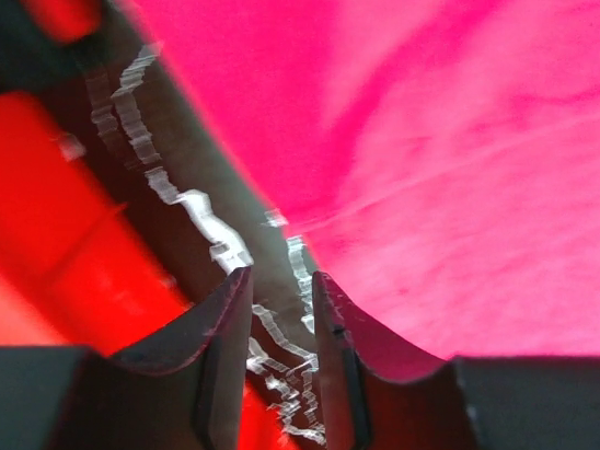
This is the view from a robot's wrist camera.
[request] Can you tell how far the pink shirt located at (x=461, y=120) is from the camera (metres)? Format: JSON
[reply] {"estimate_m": 0.155}
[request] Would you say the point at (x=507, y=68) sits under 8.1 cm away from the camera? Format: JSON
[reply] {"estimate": false}
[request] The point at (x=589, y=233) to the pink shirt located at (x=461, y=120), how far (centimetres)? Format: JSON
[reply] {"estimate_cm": 7.2}
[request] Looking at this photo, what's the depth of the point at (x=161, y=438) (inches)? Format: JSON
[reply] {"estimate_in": 2.1}
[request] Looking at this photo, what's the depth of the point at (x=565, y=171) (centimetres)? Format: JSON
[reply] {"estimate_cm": 16.0}
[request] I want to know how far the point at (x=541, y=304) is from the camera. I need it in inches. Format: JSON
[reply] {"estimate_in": 7.7}
